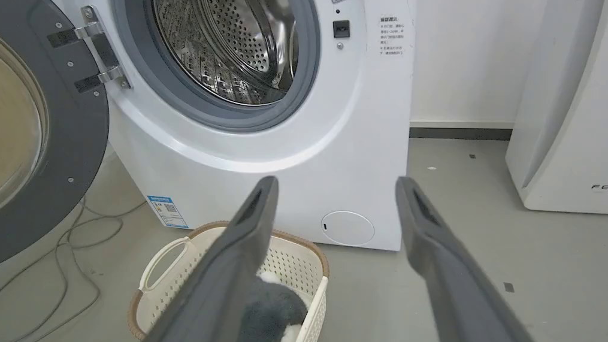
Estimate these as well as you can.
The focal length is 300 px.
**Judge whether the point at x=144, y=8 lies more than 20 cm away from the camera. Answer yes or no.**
Yes.

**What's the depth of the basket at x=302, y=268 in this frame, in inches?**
21.8

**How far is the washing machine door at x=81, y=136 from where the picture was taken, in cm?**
51.3

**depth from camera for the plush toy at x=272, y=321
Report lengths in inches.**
17.7

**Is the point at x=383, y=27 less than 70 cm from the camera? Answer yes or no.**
Yes.

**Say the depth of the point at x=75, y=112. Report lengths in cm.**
49.5

